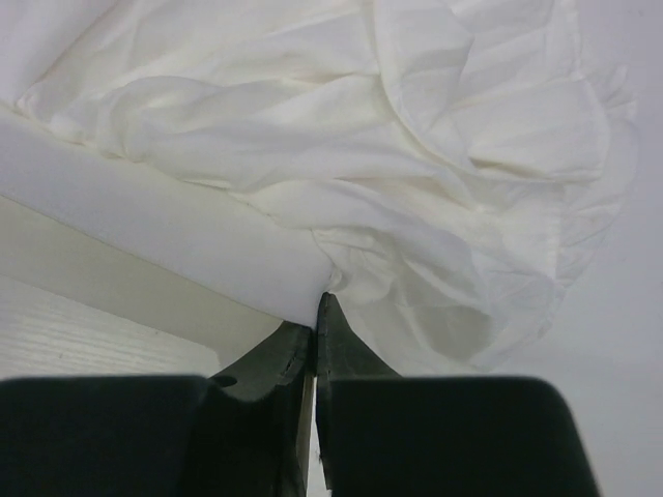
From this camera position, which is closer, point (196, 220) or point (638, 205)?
point (196, 220)

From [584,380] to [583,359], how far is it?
1.3 centimetres

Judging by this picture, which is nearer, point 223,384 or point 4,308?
point 223,384

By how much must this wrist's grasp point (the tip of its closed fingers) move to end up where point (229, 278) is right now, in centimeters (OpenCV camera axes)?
(-3.8, -0.8, 2.0)

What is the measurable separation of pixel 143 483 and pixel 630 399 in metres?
0.32

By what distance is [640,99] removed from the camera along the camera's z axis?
0.851 ft

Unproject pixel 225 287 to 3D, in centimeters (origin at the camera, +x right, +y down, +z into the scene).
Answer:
(-4.5, 1.5, 16.9)

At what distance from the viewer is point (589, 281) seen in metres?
0.26

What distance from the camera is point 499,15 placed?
22.0 centimetres

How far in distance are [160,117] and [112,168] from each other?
30 millimetres

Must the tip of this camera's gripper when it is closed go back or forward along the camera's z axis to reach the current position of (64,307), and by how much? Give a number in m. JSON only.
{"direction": "forward", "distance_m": 0.053}

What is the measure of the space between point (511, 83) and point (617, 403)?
214mm

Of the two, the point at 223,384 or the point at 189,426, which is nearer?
the point at 189,426

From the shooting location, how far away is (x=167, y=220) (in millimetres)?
172

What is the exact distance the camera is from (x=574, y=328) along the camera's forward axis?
0.26 meters

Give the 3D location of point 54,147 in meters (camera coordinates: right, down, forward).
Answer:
(-0.117, -0.043, 0.169)

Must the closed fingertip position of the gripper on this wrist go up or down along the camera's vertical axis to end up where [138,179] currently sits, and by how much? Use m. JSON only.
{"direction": "up", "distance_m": 0.050}

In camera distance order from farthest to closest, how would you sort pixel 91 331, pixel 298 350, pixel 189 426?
pixel 91 331, pixel 298 350, pixel 189 426

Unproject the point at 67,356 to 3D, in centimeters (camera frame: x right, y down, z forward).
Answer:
(-13.5, 5.4, 20.6)

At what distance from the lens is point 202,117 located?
0.567 feet

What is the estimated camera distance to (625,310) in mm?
262

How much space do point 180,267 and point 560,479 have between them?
0.539 feet

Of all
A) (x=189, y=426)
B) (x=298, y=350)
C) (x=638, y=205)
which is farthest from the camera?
(x=638, y=205)

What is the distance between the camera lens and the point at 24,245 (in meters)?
0.18

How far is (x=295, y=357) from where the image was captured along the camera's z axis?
8.9 centimetres

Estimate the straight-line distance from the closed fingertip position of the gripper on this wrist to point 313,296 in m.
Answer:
0.02

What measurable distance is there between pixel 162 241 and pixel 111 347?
0.247ft
